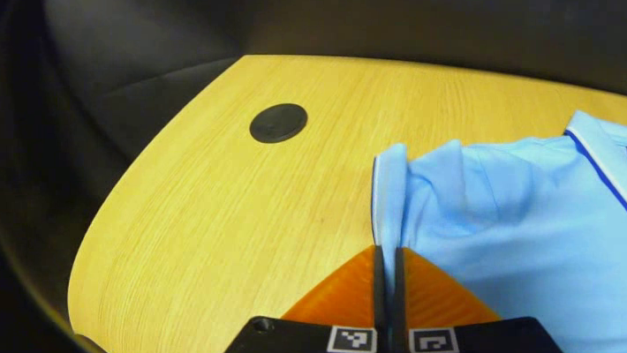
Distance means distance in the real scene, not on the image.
distance point (x=197, y=58) to point (x=218, y=85) ... 8.5 centimeters.
point (x=544, y=199) vs point (x=223, y=46) closest ... Point (x=544, y=199).
range to point (x=222, y=317) ... 14.4 centimeters.
measured depth of point (x=547, y=184) ... 14.4 centimeters.
camera range to point (x=197, y=58) ... 33.7 centimeters.
d(point (x=547, y=184), point (x=544, y=199)) ... 1.4 centimeters.
camera range to point (x=529, y=50) ... 18.7 centimeters.
